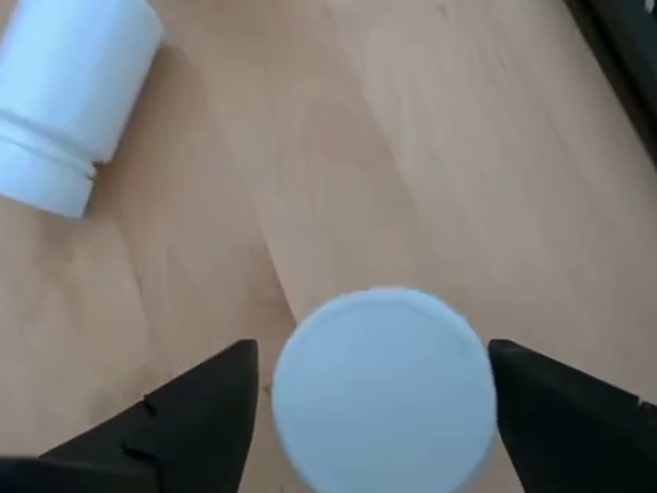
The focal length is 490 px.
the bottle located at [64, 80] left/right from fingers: Left 9 centimetres
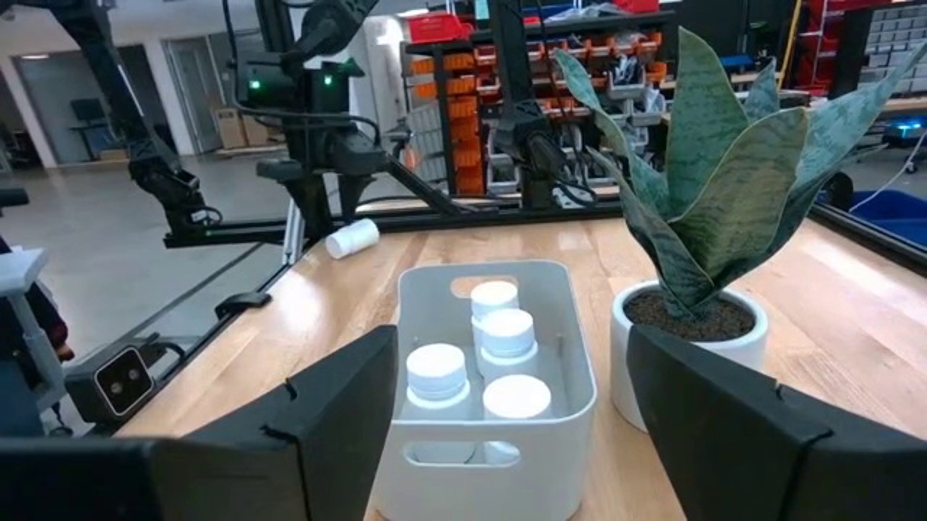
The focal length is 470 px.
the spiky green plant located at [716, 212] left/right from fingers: Right 11 centimetres
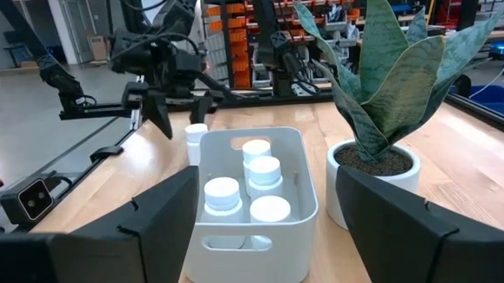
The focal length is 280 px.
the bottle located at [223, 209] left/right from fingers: Left 3 centimetres
